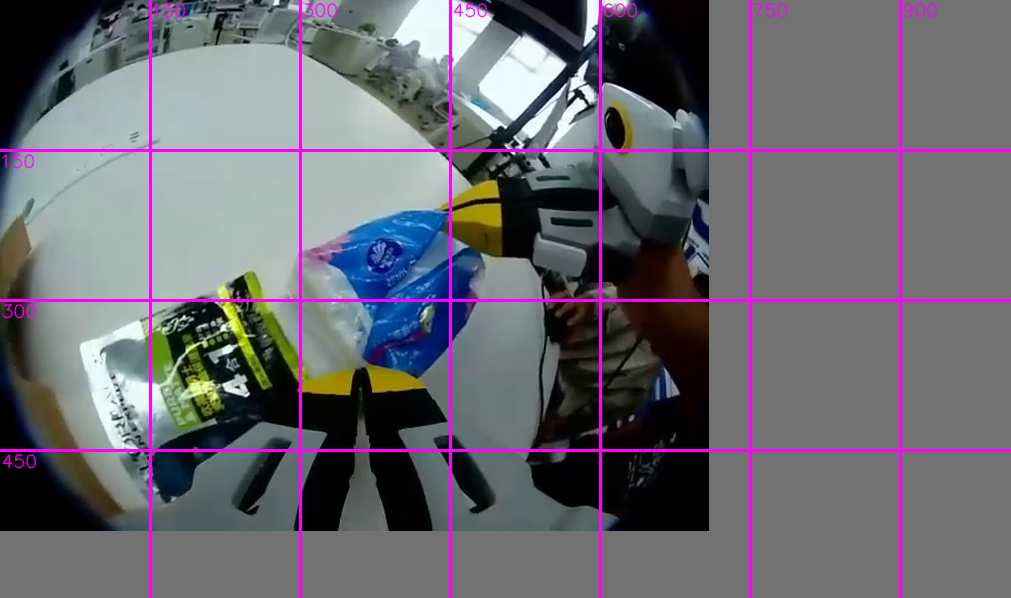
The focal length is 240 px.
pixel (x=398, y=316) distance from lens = 5 inches
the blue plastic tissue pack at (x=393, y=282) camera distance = 5 inches
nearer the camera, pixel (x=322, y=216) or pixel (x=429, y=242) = pixel (x=429, y=242)
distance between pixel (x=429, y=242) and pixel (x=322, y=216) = 4 inches
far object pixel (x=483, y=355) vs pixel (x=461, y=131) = pixel (x=461, y=131)
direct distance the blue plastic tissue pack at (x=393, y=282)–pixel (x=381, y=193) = 6 inches
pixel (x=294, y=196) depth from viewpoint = 8 inches
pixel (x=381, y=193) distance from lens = 10 inches
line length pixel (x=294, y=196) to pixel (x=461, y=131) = 80 inches
